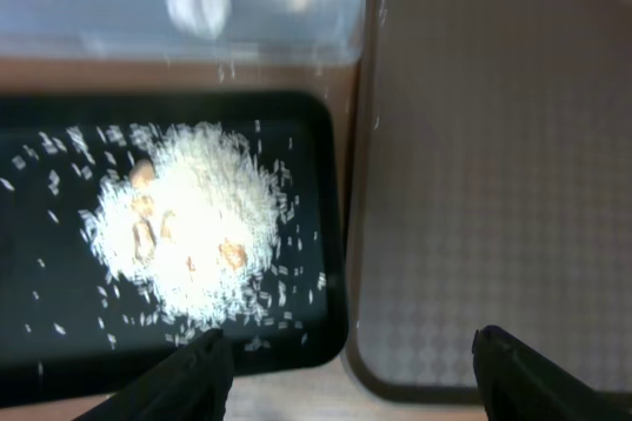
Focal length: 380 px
The gap between the jaw tips and the black tray @ (7,271) is about 27.7 centimetres.
The horizontal offset in the image from the tool tip to the brown serving tray @ (512,176) is 13.8 centimetres to the right.
From the lens, the brown serving tray @ (512,176) is about 32.4 centimetres away.
